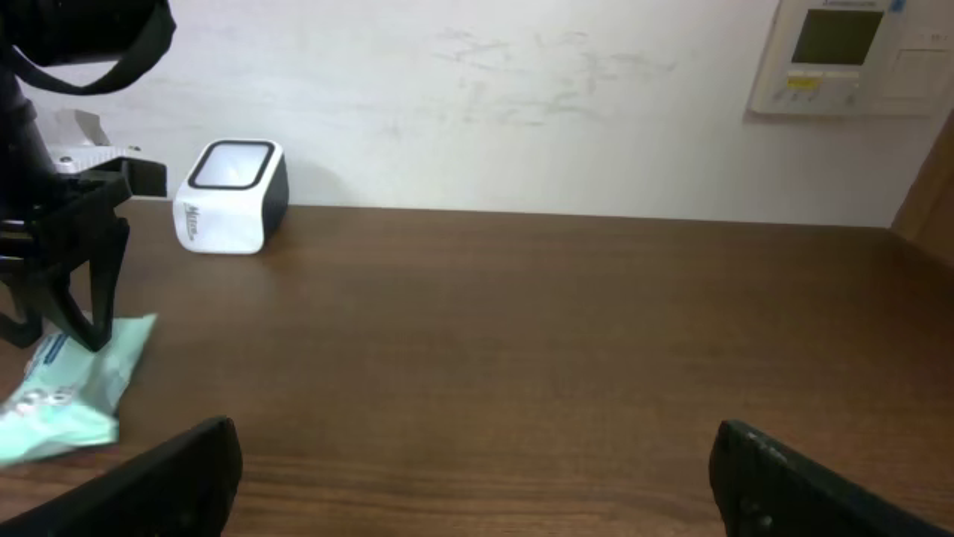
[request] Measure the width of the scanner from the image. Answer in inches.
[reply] 4.6
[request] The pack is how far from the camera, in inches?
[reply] 11.0
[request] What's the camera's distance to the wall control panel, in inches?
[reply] 21.4
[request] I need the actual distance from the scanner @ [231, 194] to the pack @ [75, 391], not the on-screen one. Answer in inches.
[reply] 10.0
